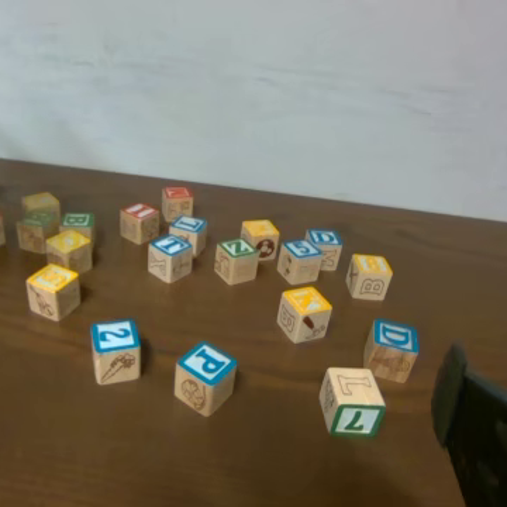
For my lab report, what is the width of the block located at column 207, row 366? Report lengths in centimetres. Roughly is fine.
4cm
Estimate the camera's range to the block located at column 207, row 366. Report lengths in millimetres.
293mm
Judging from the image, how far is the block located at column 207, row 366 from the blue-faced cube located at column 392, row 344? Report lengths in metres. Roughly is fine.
0.14m
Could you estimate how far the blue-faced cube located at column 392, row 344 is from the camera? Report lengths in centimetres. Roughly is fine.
33cm
